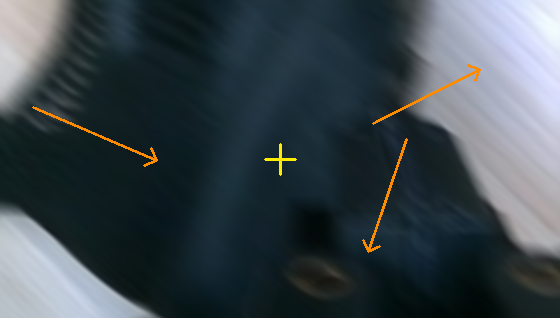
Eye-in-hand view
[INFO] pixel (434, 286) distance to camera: 8.1 centimetres
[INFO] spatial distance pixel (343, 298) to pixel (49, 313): 17.8 centimetres
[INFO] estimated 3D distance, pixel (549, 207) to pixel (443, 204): 15.6 centimetres
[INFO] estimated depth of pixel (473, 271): 8.0 centimetres
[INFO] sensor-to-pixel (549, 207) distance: 22.1 centimetres
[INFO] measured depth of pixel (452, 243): 8.0 centimetres
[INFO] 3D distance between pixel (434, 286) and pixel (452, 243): 0.6 centimetres
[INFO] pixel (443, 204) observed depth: 8.3 centimetres
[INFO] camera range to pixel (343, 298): 7.0 centimetres
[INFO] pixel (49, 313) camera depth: 22.4 centimetres
